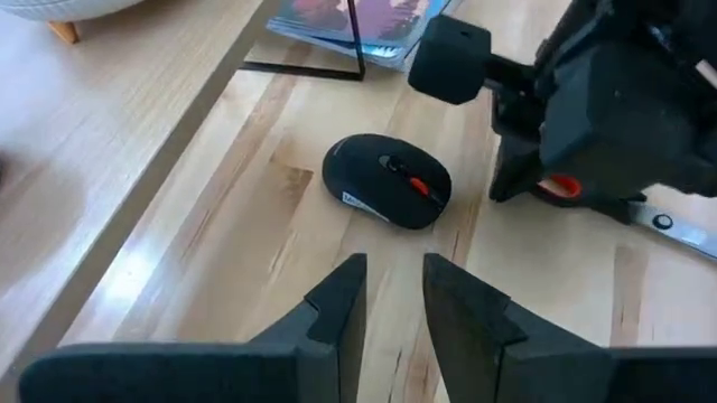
From where the picture was taken, point x=37, y=109 is about 6.8 inches away.
Point x=290, y=92 appears at a camera distance of 14.3 inches.
The estimated depth of point x=57, y=142 from the camera is 6.3 inches.
Point x=25, y=147 appears at a camera distance of 6.4 inches.
